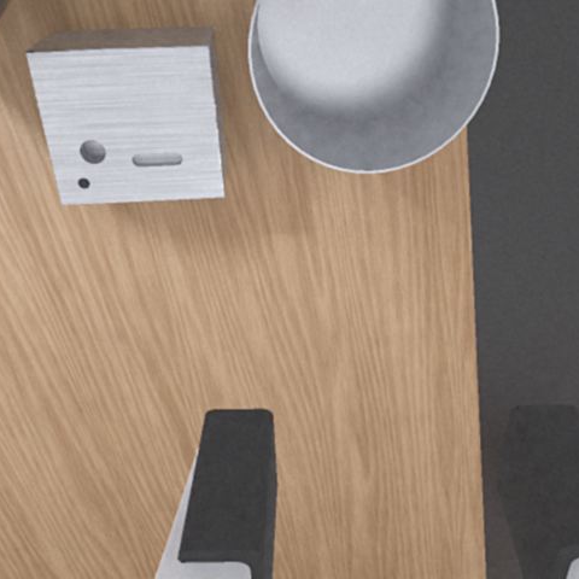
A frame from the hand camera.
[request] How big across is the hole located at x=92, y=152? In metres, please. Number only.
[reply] 0.013
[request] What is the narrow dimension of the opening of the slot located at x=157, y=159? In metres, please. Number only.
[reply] 0.007
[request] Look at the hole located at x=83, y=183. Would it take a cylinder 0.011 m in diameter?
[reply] No
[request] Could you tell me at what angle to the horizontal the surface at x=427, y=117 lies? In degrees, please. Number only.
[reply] 87
